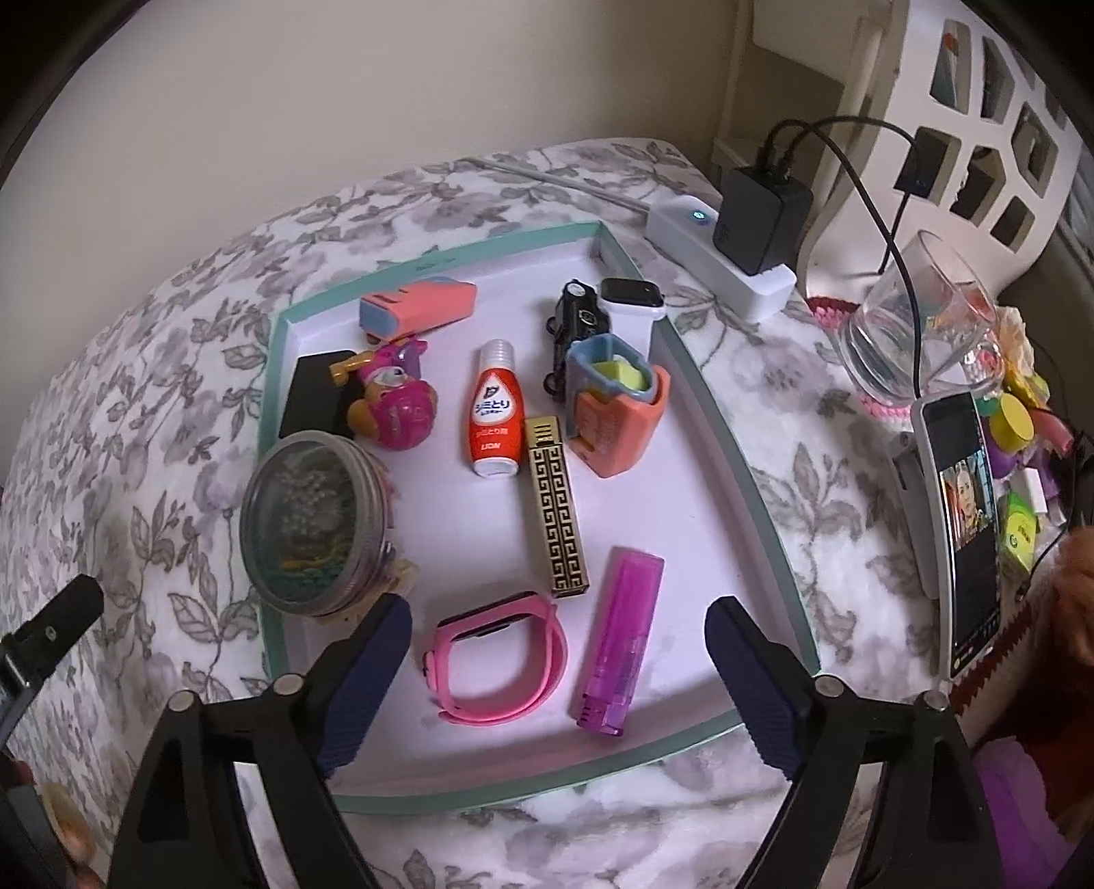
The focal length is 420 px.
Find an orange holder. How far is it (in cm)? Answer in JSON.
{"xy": [615, 409], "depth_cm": 14.8}
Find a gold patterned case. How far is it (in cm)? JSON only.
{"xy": [558, 506], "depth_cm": 17.9}
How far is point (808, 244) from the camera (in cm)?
24.2
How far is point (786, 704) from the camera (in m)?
0.063
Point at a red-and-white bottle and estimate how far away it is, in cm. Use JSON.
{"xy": [491, 409], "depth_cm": 19.7}
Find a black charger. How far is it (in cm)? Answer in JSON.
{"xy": [752, 219], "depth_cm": 19.2}
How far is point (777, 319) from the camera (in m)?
0.249
